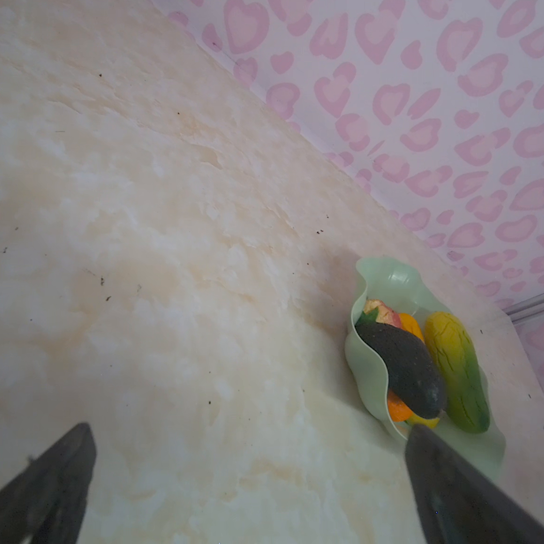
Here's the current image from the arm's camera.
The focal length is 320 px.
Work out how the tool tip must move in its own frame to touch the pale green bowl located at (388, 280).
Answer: 0.177m right; 0.105m down; 0.273m forward.
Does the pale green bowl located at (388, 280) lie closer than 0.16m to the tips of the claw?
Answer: No.
